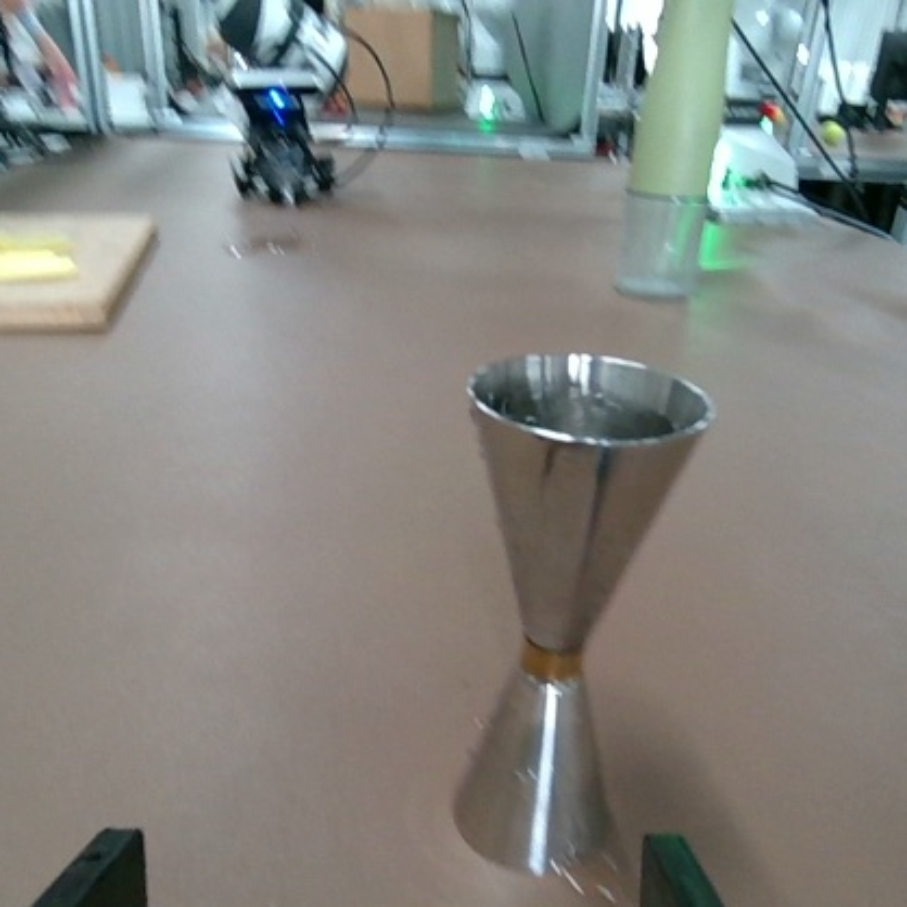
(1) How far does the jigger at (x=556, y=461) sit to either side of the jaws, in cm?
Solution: Right by 2.9 centimetres.
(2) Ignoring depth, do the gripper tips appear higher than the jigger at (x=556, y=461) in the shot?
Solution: No.
